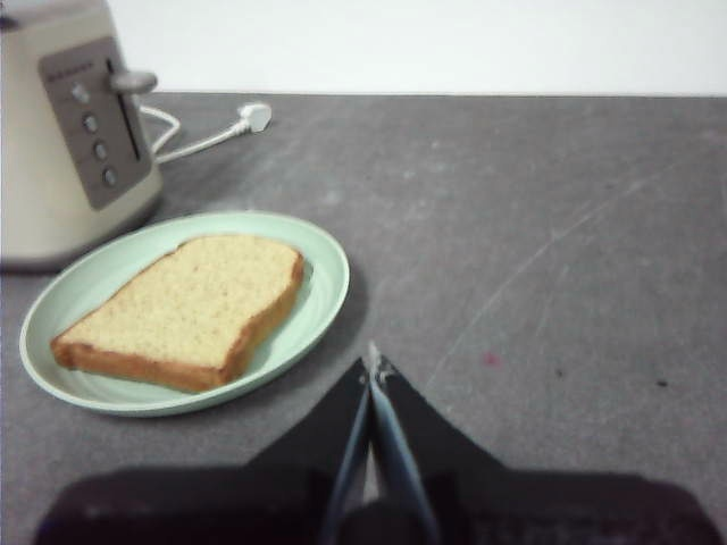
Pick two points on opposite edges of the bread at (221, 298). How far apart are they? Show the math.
True span ≈ 14.0 cm
Edge pixels: (121, 376), (290, 246)
Span in the image = √((290 − 121)² + (376 − 246)²) = 213 px
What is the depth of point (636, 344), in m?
0.298
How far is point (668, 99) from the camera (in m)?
0.649
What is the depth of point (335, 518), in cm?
8.1
